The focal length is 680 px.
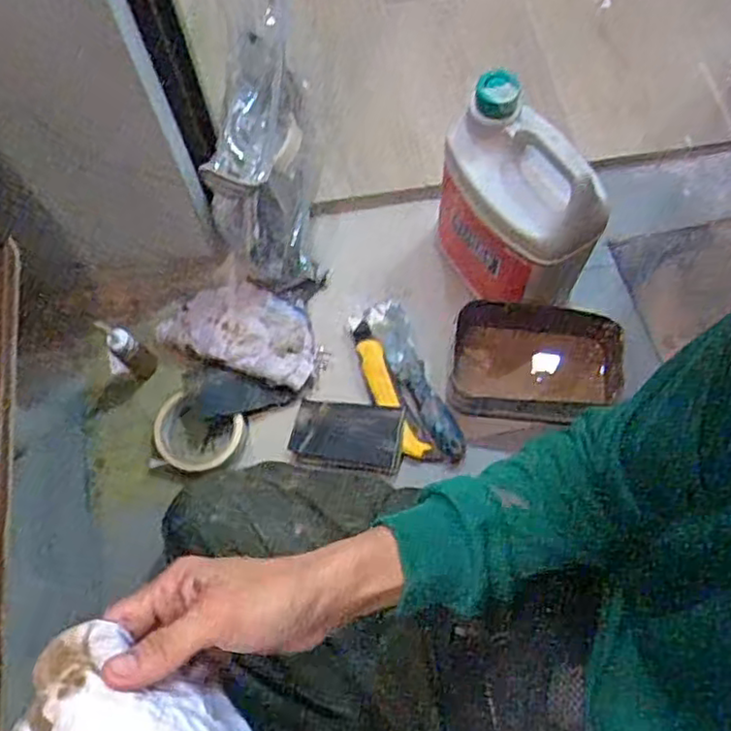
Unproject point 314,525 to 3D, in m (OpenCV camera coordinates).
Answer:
(-0.045, 0.140, 0.598)

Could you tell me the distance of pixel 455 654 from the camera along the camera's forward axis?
1.573 ft

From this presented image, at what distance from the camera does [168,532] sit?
62.0 cm

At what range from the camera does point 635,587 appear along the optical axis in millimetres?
463

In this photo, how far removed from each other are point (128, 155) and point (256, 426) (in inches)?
12.17

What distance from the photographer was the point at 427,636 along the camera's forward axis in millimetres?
481

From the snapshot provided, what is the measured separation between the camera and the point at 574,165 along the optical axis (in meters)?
0.620

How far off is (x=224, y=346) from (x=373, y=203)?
0.895 ft

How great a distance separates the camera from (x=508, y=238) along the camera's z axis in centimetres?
64.6

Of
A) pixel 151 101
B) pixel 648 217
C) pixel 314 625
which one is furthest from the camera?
pixel 648 217

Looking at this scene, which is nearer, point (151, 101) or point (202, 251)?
point (151, 101)

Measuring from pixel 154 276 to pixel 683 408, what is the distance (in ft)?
1.955

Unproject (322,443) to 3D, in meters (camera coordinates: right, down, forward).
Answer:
(-0.048, 0.086, 0.755)

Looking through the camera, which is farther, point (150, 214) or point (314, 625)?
point (150, 214)

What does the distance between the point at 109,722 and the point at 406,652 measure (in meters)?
0.218

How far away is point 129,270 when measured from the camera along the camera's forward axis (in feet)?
2.576

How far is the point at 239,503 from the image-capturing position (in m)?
0.611

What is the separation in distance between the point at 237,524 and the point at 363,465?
186 millimetres

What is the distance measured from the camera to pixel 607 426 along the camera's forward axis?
44.6cm

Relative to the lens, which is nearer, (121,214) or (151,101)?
(151,101)

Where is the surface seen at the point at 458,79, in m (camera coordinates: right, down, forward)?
(0.129, -0.400, 0.955)

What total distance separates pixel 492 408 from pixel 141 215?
435 millimetres

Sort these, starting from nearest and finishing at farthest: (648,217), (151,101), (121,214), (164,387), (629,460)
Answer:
(629,460)
(151,101)
(121,214)
(164,387)
(648,217)
